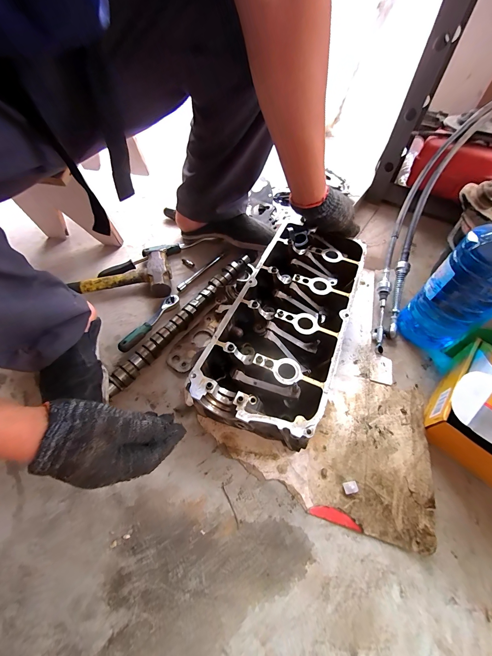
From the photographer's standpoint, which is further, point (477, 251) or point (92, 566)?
point (477, 251)

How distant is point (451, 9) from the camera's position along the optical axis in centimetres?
50.2

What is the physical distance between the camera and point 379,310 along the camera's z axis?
1.787 feet

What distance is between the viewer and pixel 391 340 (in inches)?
20.36

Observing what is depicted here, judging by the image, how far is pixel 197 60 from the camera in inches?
13.13

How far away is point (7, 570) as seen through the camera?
1.045ft

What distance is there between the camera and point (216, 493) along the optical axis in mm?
366

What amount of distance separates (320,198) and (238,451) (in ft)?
1.396

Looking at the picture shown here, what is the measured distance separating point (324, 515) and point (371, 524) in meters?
0.062

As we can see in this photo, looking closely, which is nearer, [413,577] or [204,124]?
[413,577]

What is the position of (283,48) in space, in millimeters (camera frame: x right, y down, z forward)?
(40, -301, 284)

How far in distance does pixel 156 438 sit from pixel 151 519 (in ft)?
0.507

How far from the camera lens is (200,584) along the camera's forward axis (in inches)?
12.42

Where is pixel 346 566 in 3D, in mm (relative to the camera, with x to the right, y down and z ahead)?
(125, 298, 329)

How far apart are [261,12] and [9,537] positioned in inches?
26.30

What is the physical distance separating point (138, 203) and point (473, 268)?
78.9cm

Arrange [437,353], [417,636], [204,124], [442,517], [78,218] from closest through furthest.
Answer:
[417,636]
[442,517]
[204,124]
[437,353]
[78,218]

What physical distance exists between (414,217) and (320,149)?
352mm

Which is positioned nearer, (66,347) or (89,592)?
(89,592)

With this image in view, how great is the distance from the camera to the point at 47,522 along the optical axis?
343 millimetres

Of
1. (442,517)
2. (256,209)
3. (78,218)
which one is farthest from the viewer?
(256,209)

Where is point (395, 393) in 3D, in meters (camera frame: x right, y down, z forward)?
(0.256, 0.113, 0.450)

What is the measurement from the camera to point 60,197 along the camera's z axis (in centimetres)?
56.4
